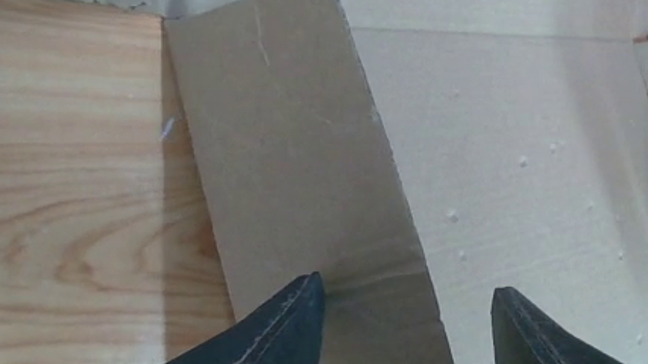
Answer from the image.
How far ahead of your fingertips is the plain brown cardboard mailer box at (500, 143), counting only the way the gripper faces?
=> ~10.1 cm
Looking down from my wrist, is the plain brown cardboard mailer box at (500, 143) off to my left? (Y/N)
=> N
